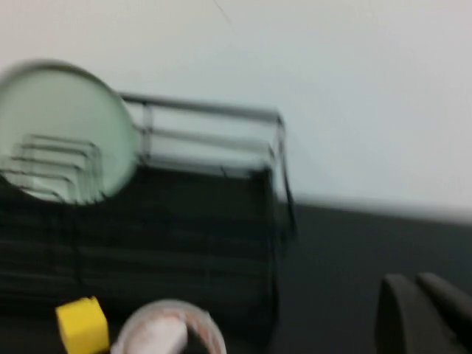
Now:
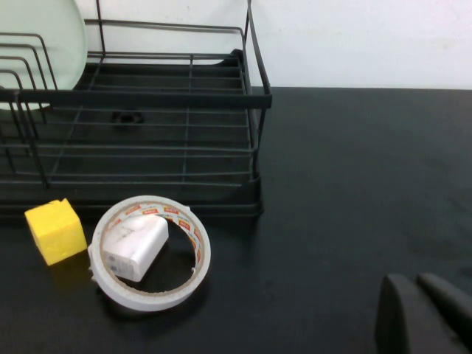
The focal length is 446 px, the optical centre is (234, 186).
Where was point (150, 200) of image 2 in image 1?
[173, 305]
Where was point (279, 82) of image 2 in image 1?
[302, 196]
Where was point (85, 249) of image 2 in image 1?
[108, 349]
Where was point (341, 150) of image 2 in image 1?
[359, 270]
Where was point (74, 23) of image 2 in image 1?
[125, 136]
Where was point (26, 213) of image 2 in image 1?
[56, 309]
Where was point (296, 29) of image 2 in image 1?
[320, 152]
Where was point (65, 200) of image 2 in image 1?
[94, 298]
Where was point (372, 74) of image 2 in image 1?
[391, 196]
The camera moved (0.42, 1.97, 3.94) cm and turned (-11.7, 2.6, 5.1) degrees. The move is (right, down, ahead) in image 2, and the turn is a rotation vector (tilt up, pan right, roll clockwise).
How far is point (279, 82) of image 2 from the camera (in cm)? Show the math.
Match in image 1: (302, 196)
Lens distortion: small
Corrected for the turn = (302, 196) rotated by (11.7, -2.6, -5.1) degrees = (279, 99)
Shift in y = 99 - 82 = 17 px
Pixels from centre = 99 - 186 = -87 px
Depth = (focal length × move down - pixels from centre × move ahead) / shift = (446 × 1.97 - (-87) × 3.94) / 17 = (878.62 - (-342.78)) / 17 = 1221.4 / 17 = 71.8 cm
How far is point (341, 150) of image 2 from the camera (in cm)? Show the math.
Match in image 1: (359, 270)
Lens distortion: small
Corrected for the turn = (359, 270) rotated by (11.7, -2.6, -5.1) degrees = (339, 167)
Shift in y = 167 - 150 = 17 px
Pixels from centre = 167 - 186 = -19 px
Depth = (focal length × move down - pixels from centre × move ahead) / shift = (446 × 1.97 - (-19) × 3.94) / 17 = (878.62 - (-74.86)) / 17 = 953.48 / 17 = 56.1 cm
